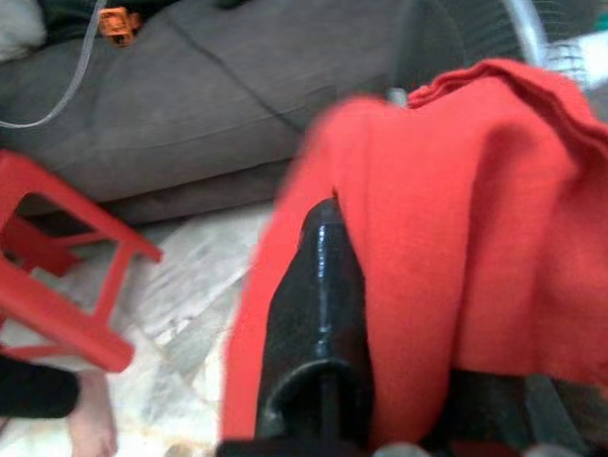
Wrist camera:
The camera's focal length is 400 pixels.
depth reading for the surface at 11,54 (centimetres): 95.9
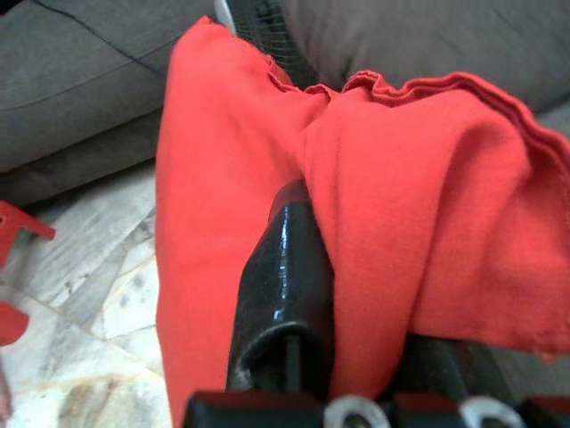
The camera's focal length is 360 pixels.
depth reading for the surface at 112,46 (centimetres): 71.4
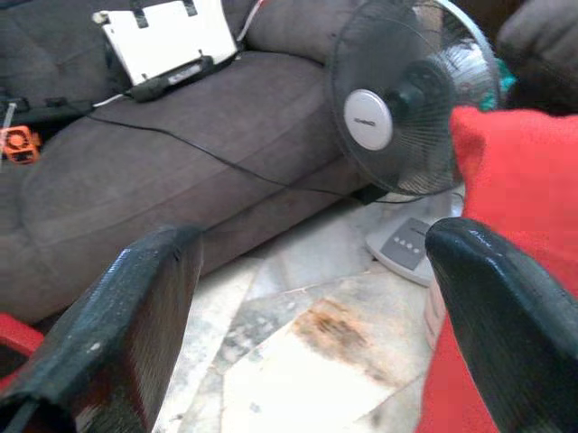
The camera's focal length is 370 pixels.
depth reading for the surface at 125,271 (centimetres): 6.8
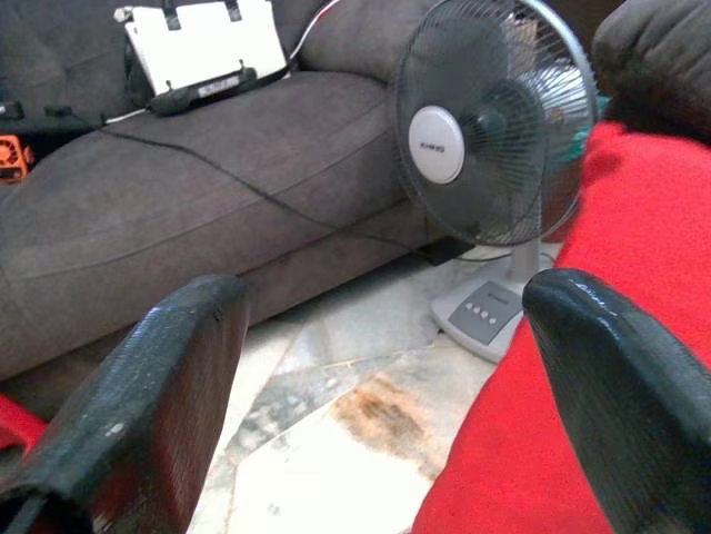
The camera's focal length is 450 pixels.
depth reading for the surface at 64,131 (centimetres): 87.7
